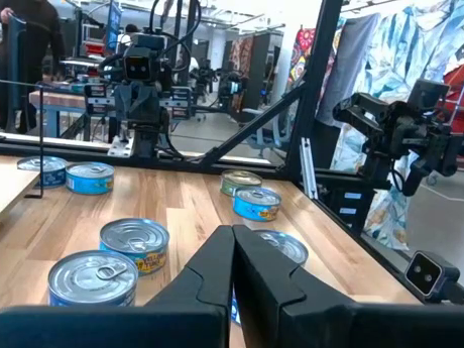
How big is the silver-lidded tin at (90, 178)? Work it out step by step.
Actual span ≈ 8.1 cm
Opposite edges: (67, 178), (113, 178)
Span in the image = 113 - 67 = 46 px
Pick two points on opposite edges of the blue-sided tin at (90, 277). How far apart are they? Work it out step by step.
Actual span ≈ 8.3 cm
Opposite edges: (48, 278), (137, 277)
Span in the image = √((137 - 48)² + (278 - 277)²) = 89 px
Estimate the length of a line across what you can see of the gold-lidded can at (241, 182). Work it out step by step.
Actual span ≈ 8.2 cm
Opposite edges: (221, 182), (261, 182)
Span in the image = 261 - 221 = 40 px
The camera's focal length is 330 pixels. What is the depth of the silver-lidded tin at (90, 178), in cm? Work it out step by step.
Depth = focal length × actual span / span in the image = 330 × 8.1 / 46 = 58.1 cm
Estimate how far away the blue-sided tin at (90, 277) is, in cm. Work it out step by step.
Depth = focal length × actual span / span in the image = 330 × 8.3 / 89 = 30.8 cm
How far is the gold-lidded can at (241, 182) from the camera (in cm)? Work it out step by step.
Depth = focal length × actual span / span in the image = 330 × 8.2 / 40 = 67.6 cm
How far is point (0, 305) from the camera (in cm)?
31.1
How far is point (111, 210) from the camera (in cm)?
52.9
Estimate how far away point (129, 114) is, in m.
0.54
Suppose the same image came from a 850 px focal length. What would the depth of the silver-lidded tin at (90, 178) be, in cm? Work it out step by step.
Depth = focal length × actual span / span in the image = 850 × 8.1 / 46 = 149.7 cm
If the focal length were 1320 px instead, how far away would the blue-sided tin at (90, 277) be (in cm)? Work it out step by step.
Depth = focal length × actual span / span in the image = 1320 × 8.3 / 89 = 123.1 cm
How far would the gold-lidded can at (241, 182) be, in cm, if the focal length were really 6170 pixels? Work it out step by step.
Depth = focal length × actual span / span in the image = 6170 × 8.2 / 40 = 1264.8 cm
